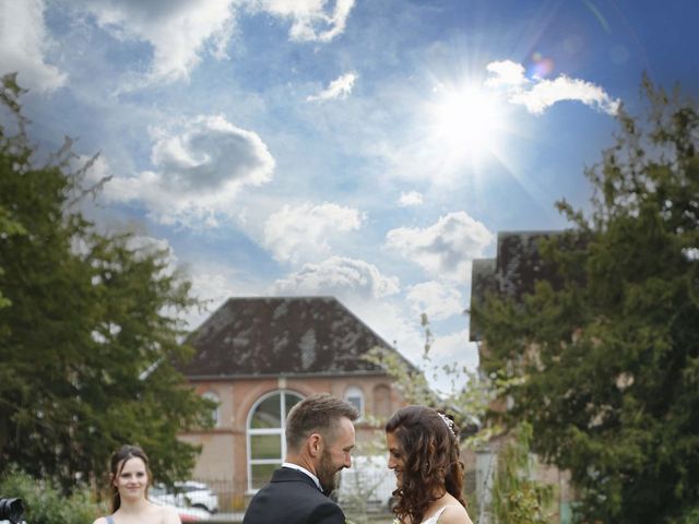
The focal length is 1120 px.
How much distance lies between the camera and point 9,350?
29.7 m

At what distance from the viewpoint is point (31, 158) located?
3092 centimetres

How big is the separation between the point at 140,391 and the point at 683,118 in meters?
18.5

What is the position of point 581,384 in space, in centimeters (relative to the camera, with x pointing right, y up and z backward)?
(545, -289, -2620)

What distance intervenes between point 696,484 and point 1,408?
62.4 ft

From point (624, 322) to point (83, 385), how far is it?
54.4 feet

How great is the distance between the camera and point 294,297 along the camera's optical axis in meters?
57.3

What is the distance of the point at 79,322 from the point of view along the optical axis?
99.6 ft

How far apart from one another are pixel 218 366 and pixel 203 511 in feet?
45.9

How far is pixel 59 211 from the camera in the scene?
104ft

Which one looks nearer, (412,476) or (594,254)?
(412,476)

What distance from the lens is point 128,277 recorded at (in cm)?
3541

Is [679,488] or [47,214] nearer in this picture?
[679,488]

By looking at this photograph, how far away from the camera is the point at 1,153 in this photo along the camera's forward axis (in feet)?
94.7

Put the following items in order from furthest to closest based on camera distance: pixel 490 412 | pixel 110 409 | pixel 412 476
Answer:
pixel 110 409 > pixel 490 412 > pixel 412 476

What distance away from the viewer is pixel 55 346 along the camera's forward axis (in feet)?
99.3

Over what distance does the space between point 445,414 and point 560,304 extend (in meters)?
23.9

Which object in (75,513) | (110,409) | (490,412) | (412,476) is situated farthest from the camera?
(110,409)

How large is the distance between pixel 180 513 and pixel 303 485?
108 feet

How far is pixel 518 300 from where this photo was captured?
37.1 metres

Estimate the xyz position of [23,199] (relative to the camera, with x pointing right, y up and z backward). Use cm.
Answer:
(-853, 164, -2920)

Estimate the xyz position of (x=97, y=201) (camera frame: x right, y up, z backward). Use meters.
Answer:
(-7.52, 1.81, -33.31)

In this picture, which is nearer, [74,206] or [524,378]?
[524,378]
